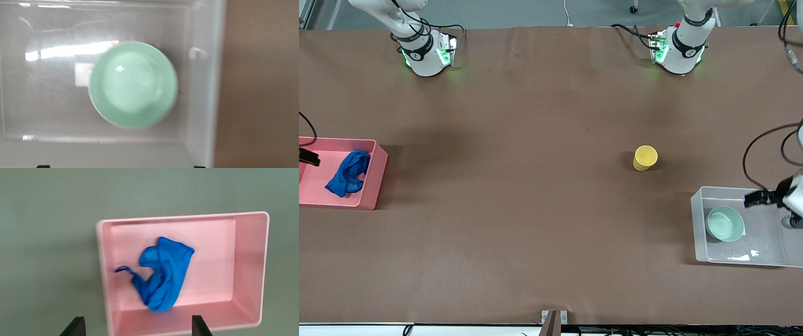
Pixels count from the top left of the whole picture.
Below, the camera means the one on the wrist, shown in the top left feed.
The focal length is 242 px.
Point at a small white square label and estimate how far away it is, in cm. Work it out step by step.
Position in the image: (83, 72)
Endpoints: (83, 62), (83, 86)
Apparent span = 86 - 62 = 24 px
Physical span ~ 3.6 cm
Distance = focal length * physical span / apparent span = 242 * 3.6 / 24 = 36.3 cm
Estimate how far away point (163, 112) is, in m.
0.364
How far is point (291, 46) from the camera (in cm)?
36.7
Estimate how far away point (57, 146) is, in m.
0.376
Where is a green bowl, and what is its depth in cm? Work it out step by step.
Position in the image: (135, 85)
Endpoints: (106, 51), (161, 120)
Apparent span = sqrt((161 - 106)**2 + (120 - 51)**2) = 88 px
Physical span ~ 13.3 cm
Distance = focal length * physical span / apparent span = 242 * 13.3 / 88 = 36.6 cm
